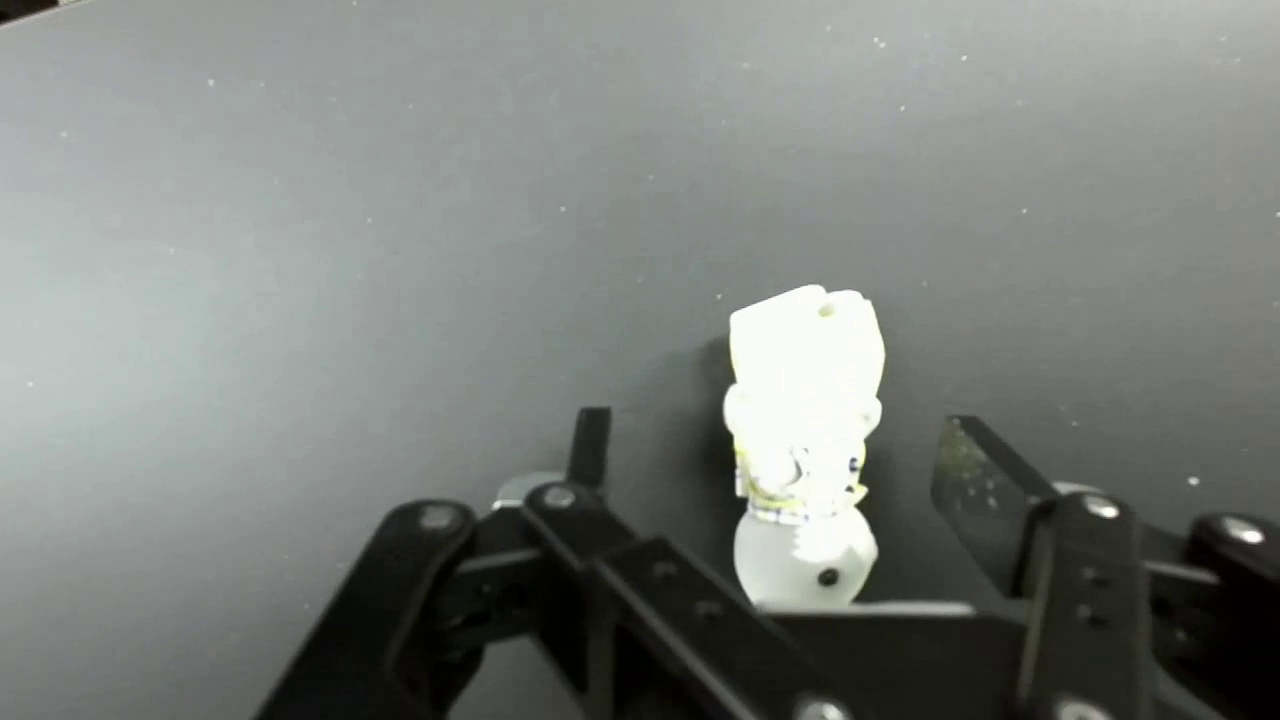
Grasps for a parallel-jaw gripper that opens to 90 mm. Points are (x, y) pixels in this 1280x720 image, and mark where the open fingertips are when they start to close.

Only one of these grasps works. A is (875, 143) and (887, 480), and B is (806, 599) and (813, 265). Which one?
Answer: B

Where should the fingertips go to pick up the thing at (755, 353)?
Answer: [[682, 432], [898, 447]]

